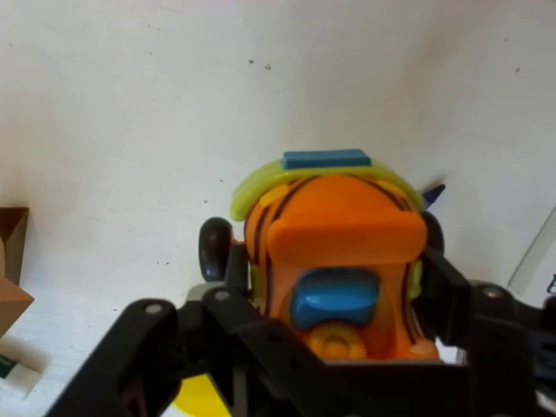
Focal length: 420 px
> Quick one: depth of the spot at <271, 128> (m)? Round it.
Maybe 0.23m.
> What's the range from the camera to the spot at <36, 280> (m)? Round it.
The depth is 0.26m.
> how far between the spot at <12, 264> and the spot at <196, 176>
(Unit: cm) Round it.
Best guess: 12cm.
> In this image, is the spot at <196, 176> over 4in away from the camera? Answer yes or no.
Yes
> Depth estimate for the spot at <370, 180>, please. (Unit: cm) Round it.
Estimated at 16cm.
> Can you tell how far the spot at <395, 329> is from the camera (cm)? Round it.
About 14cm from the camera.
